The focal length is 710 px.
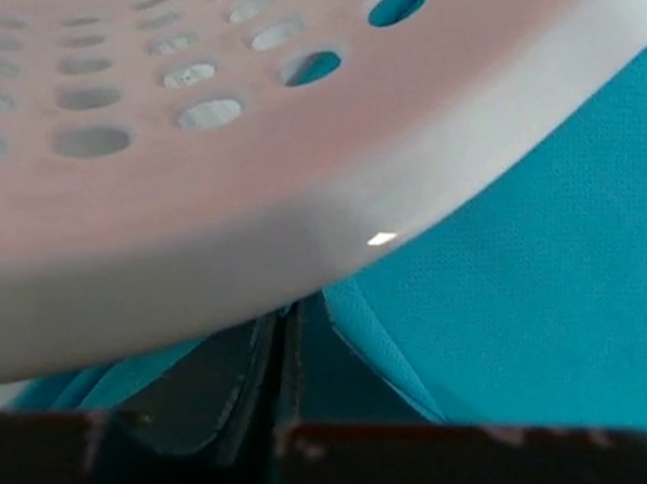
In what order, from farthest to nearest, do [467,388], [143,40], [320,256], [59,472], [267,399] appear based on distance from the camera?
[467,388] > [143,40] > [267,399] > [320,256] > [59,472]

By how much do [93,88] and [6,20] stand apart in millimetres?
29

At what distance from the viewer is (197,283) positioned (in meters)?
0.06

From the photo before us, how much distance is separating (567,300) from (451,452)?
17.8cm

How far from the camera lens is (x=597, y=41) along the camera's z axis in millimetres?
63

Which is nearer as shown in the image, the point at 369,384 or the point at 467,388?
the point at 369,384

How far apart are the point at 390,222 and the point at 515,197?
0.419 ft

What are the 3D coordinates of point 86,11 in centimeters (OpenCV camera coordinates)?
(-4.0, -3.9, 11.5)

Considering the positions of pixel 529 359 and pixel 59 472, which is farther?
pixel 529 359

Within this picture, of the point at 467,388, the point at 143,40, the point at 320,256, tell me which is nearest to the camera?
the point at 320,256

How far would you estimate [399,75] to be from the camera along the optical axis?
69 millimetres

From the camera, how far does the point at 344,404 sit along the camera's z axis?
8.0cm

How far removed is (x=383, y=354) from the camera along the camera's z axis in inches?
7.21

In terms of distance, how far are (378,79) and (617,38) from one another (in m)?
0.02

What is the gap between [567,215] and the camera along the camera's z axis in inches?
7.48

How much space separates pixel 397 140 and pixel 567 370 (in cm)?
16.5

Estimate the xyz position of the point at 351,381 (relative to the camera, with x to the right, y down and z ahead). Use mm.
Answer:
(3, 17, 88)

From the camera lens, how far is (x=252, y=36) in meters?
0.10

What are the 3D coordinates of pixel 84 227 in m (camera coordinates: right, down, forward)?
(-0.021, -0.001, 0.061)

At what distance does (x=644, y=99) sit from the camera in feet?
0.61

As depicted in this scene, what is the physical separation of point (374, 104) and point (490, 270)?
128 mm

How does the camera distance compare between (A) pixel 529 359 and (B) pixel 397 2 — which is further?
(A) pixel 529 359

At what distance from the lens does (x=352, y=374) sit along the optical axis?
0.299 ft
